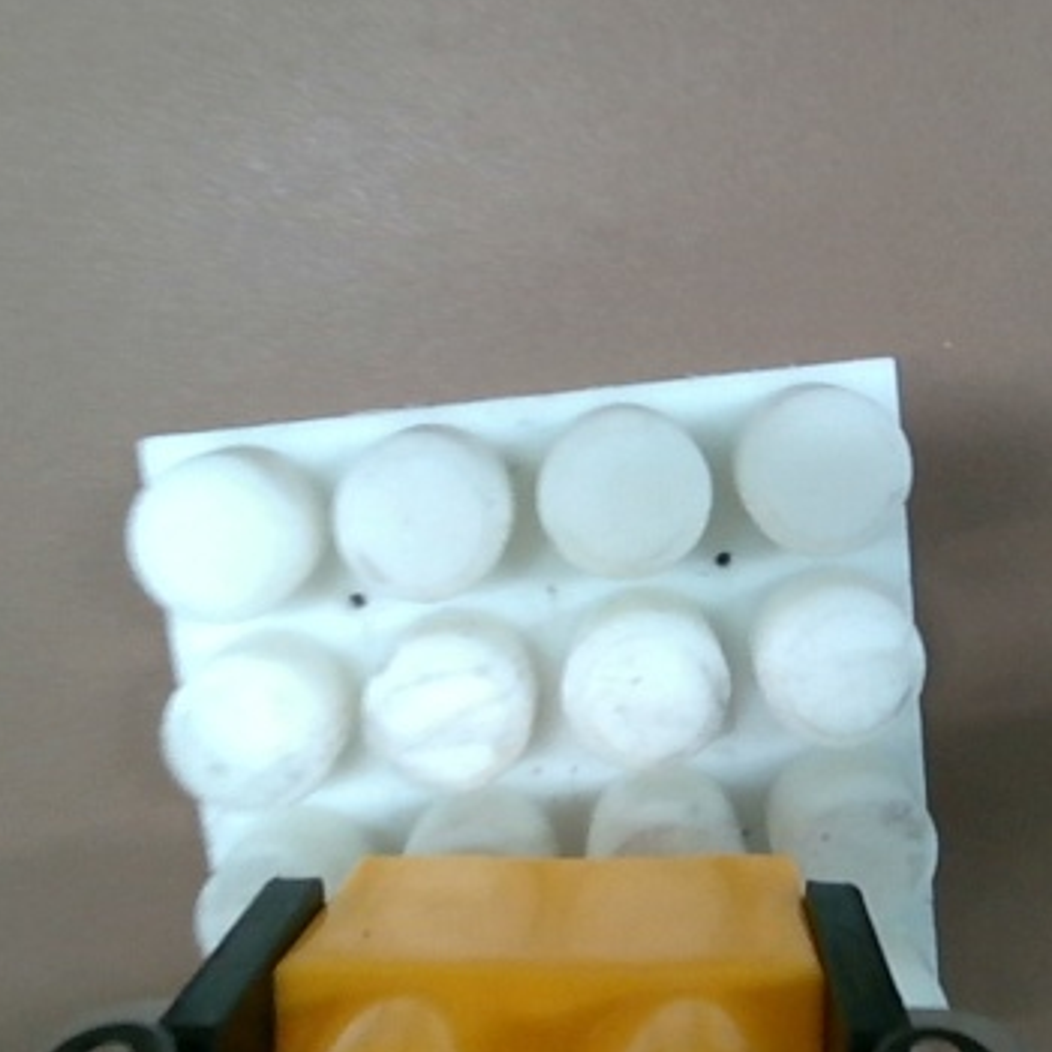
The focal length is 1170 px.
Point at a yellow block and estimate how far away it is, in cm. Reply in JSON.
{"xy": [509, 1029], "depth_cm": 12.7}
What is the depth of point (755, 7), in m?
0.194
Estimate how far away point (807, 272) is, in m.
0.201
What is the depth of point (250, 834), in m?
0.202
